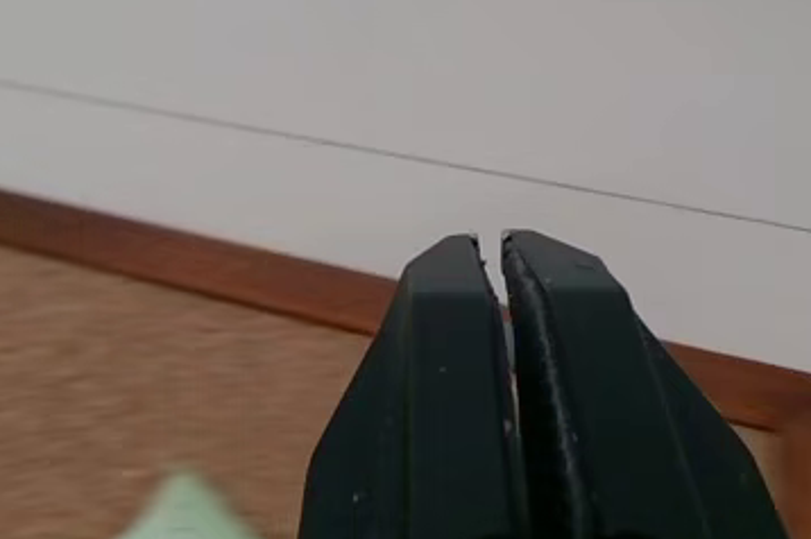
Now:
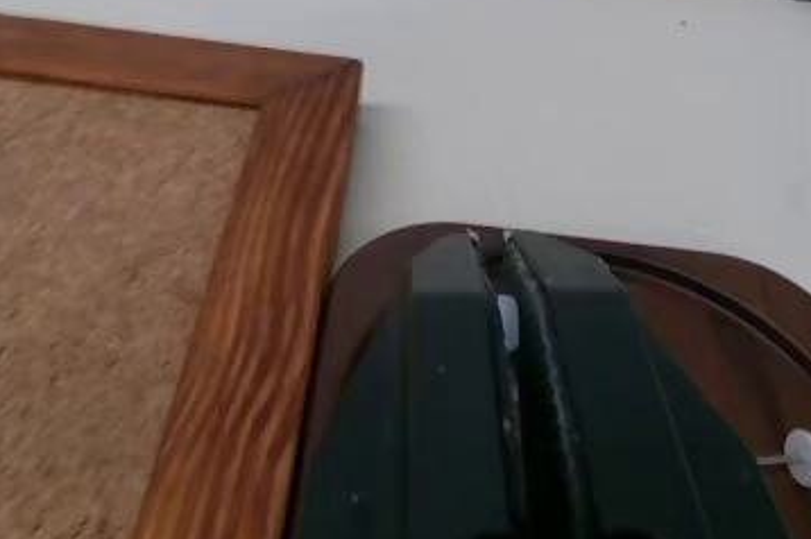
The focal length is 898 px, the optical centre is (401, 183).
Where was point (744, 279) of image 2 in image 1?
out of view
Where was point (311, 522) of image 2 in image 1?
on the gripper
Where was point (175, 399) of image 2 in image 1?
out of view
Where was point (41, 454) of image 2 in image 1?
out of view
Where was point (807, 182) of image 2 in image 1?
out of view
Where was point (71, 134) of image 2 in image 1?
hidden
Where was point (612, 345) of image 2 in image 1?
on the gripper
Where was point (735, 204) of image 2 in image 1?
out of view
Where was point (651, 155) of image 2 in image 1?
out of view
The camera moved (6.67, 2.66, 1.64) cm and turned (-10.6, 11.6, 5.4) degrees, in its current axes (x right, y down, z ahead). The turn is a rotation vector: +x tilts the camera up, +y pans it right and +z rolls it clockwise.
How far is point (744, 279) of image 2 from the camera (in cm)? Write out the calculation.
Match in image 1: out of view, so can't triangulate
Depth ≈ 15.8 cm
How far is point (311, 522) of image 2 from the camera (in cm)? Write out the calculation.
Match in image 1: it moves with the camera, so can't triangulate
Depth ≈ 6.2 cm
